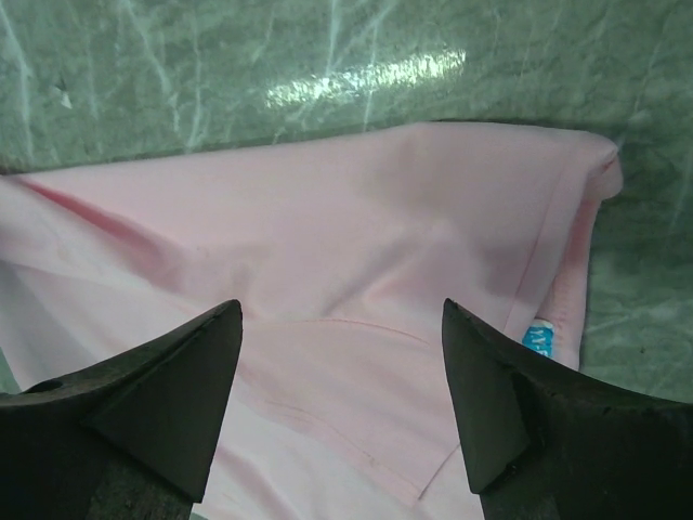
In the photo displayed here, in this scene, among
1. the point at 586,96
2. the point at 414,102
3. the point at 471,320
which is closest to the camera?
the point at 471,320

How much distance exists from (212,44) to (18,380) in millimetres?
497

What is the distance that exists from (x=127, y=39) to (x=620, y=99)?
241 millimetres

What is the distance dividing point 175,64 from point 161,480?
0.207m

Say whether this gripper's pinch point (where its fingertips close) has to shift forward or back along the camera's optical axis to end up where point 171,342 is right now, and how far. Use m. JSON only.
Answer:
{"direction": "back", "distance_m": 0.047}

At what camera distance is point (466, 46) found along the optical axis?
0.159 meters

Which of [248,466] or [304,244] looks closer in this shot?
[304,244]

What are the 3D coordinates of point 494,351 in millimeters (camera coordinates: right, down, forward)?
(31, 21, 96)

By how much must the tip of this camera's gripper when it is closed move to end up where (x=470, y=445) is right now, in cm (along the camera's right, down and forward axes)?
(3.5, 3.0, -4.0)

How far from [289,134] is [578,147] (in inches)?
5.00

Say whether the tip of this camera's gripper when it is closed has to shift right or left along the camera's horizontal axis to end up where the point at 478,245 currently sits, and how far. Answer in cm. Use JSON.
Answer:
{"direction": "right", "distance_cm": 5.9}

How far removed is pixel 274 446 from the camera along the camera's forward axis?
0.309m

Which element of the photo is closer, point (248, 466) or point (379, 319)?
point (379, 319)

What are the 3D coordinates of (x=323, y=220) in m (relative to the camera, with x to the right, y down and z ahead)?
(-0.016, -0.019, 0.217)

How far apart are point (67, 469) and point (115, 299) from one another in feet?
1.004

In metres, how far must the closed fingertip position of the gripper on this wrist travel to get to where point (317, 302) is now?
0.091

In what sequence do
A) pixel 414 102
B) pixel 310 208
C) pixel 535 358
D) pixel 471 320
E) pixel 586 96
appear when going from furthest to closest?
pixel 310 208 > pixel 414 102 > pixel 586 96 > pixel 471 320 > pixel 535 358

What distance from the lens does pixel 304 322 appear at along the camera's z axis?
0.249m

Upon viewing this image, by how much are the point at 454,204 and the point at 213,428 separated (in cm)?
12.6

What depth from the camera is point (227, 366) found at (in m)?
0.133

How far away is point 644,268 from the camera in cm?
16.0

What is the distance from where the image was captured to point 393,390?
23.9 cm

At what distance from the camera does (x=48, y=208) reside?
0.319m

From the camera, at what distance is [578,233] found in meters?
0.165

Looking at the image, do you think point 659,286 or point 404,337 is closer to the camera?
point 659,286

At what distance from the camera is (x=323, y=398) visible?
0.266m

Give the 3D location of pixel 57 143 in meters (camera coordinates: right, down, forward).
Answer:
(-0.207, -0.079, 0.293)
